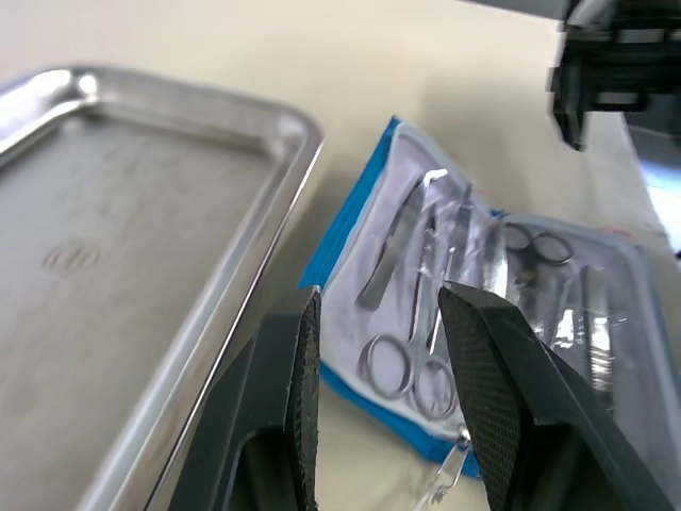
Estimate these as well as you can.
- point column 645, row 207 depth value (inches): 12
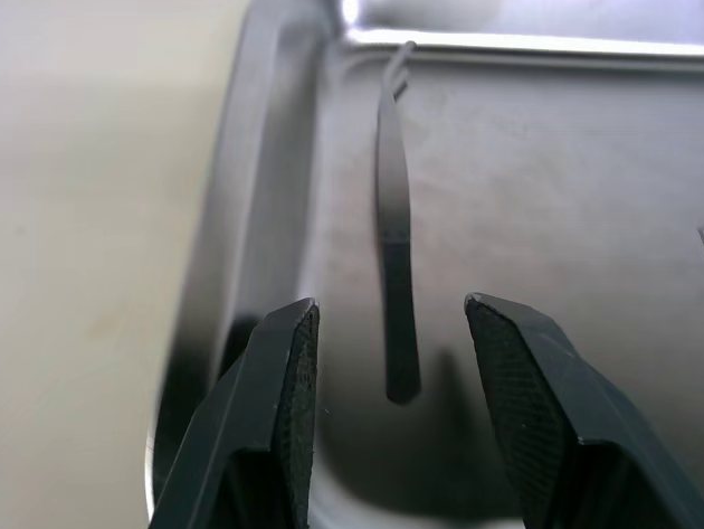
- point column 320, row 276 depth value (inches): 5
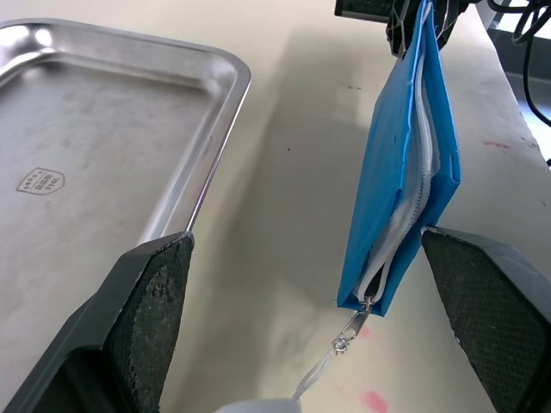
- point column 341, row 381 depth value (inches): 6
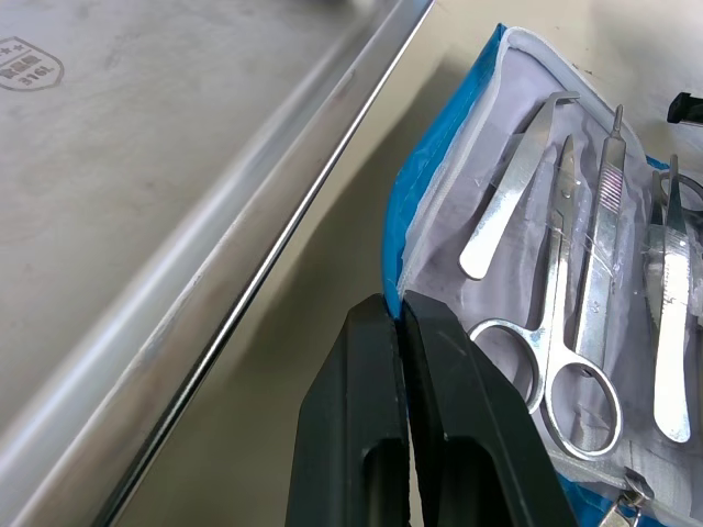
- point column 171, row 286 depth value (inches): 5
